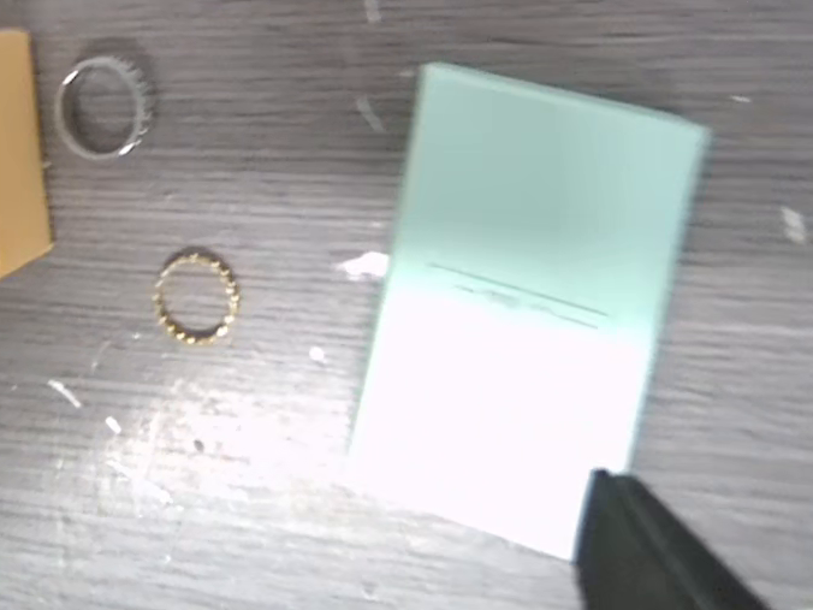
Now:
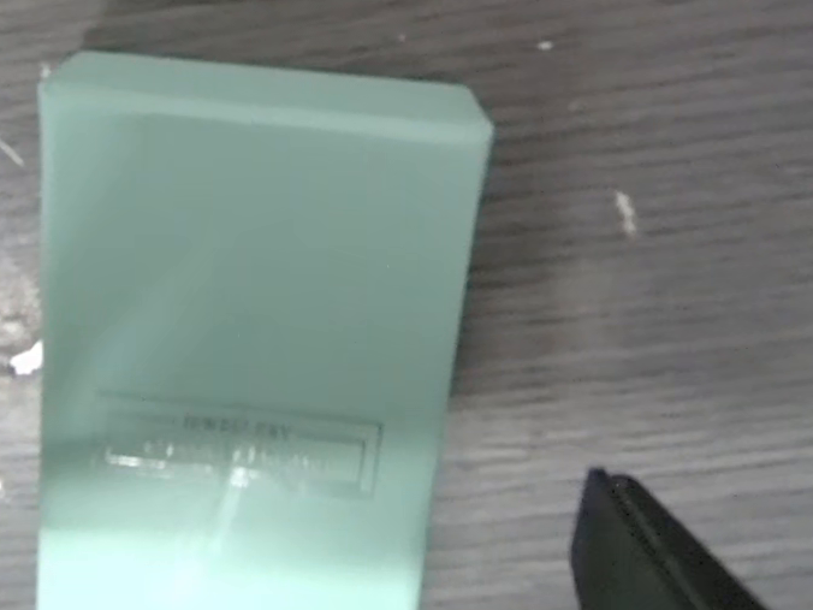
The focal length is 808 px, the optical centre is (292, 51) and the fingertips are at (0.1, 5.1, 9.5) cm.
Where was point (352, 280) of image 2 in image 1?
[607, 214]
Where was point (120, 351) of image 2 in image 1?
[447, 240]
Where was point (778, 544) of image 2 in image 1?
out of view
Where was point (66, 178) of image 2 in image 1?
[435, 123]
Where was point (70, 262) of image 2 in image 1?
[423, 178]
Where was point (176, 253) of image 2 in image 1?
[494, 180]
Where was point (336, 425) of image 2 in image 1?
[581, 313]
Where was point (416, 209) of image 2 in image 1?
[649, 177]
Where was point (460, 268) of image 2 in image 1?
[681, 216]
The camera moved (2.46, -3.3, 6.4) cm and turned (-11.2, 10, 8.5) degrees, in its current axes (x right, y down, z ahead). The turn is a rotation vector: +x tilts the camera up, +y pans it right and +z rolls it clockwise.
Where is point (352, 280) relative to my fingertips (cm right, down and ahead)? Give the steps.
Match in image 1: (607, 214)
Lens distortion: small
Without the rotation = (607, 214) rotated by (11.2, -10, -8.5) degrees = (458, 15)
Shift in y = 15 - 280 = -265 px
Pixels from centre = 15 - 51 = -36 px
Depth = (focal length * move down - pixels from centre * move ahead) / shift = (808 * (-3.3) - (-36) * 6.4) / (-265) = (-2666.4 - (-230.4)) / (-265) = -2436 / (-265) = 9.2 cm
Right of the camera: about 0.7 cm
Down from the camera: about 2.4 cm
Offset = (right, down, depth) - fingertips = (0.7, 2.4, 9.2) - (0.1, 5.1, 9.5) = (0.6, -2.7, -0.3) cm
Between the fingers? no
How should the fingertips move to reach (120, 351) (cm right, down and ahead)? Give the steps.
Match in image 1: (447, 240)
Lens distortion: small
Without the rotation = (447, 240) rotated by (11.2, -10, -8.5) degrees = (316, 63)
Shift in y = 63 - 351 = -288 px
Pixels from centre = 63 - 51 = 12 px
Depth = (focal length * move down - pixels from centre * move ahead) / shift = (808 * (-3.3) - 12 * 6.4) / (-288) = (-2666.4 - 76.8) / (-288) = -2743.2 / (-288) = 9.5 cm
Right of the camera: about -2.0 cm
Down from the camera: about 3.3 cm
Offset = (right, down, depth) - fingertips = (-2.0, 3.3, 9.5) - (0.1, 5.1, 9.5) = (-2.1, -1.8, 0.0) cm
Between the fingers? maybe
